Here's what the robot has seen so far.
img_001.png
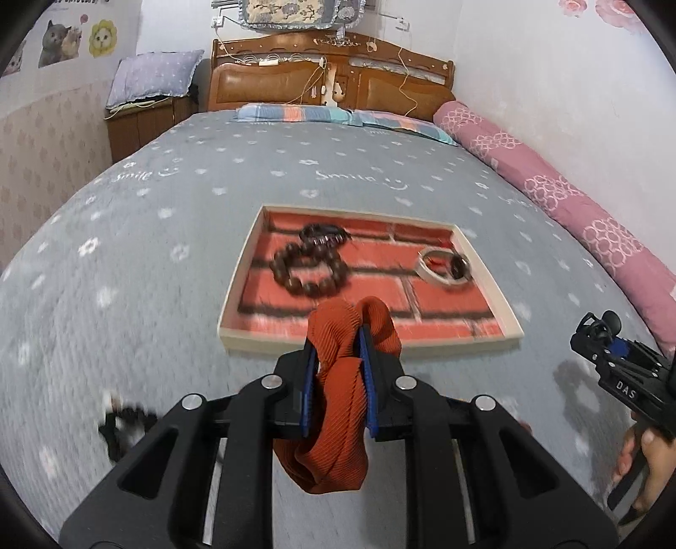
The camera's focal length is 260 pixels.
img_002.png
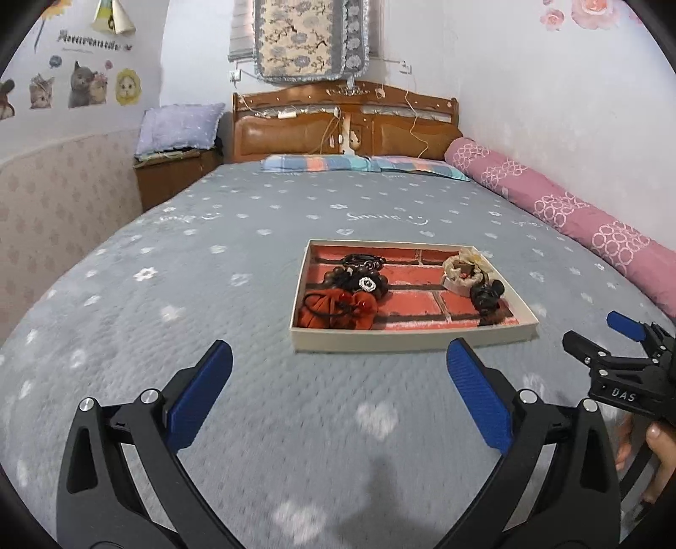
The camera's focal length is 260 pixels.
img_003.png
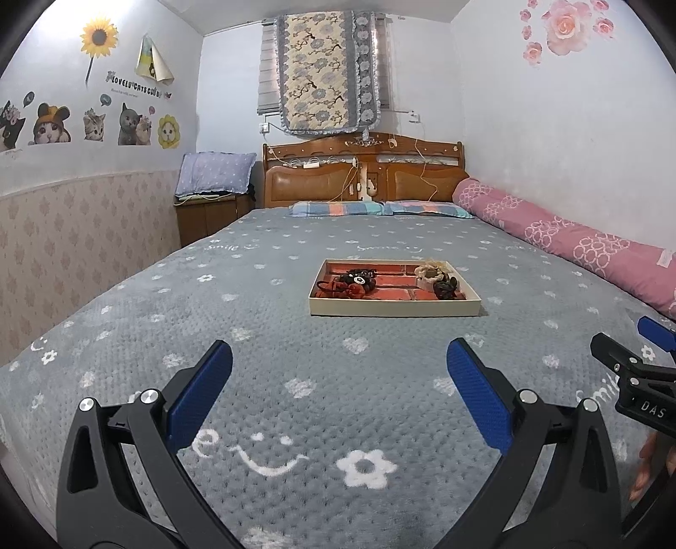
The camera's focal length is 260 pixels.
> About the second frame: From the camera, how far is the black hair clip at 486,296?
33.8 centimetres.
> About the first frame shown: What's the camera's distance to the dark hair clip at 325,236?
37.3 centimetres.
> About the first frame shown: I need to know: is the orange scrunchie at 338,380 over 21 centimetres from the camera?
No.
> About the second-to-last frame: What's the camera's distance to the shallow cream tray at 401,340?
27.7 centimetres.
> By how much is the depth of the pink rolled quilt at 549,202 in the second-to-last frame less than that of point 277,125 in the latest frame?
122.5 centimetres.
